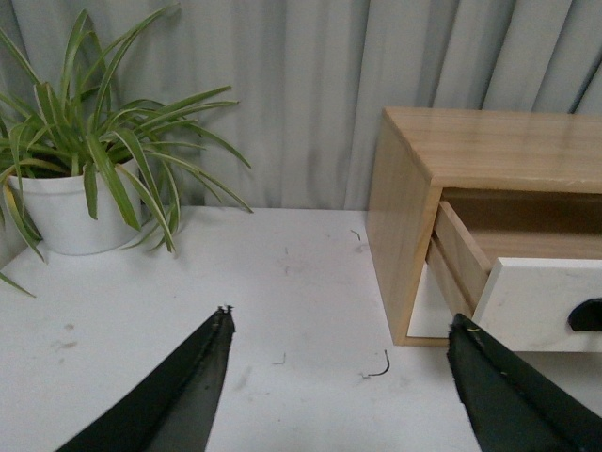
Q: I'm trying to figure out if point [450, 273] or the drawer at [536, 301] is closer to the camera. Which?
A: the drawer at [536, 301]
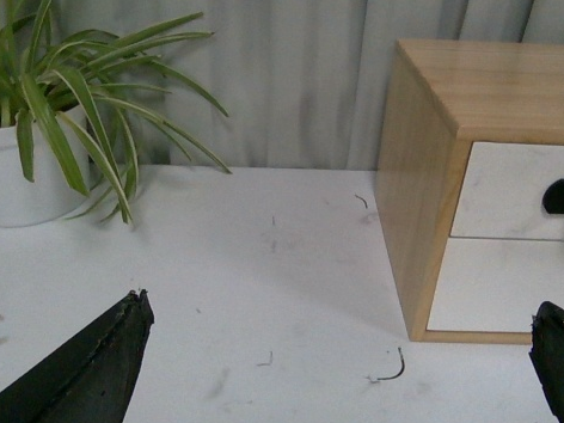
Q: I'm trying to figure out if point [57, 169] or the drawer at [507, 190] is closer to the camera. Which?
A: the drawer at [507, 190]
